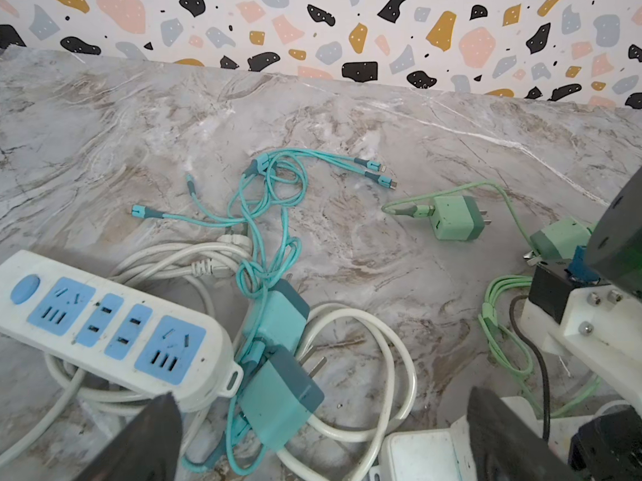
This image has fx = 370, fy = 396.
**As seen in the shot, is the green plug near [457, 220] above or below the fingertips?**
above

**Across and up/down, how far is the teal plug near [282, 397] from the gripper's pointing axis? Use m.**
left by 0.028, then down by 0.128

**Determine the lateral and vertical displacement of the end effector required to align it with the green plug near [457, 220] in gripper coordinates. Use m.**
right by 0.134, then down by 0.105

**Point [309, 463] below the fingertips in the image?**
yes

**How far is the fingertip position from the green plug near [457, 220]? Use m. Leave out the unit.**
0.319

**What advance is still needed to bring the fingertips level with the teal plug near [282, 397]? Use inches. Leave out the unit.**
3.9

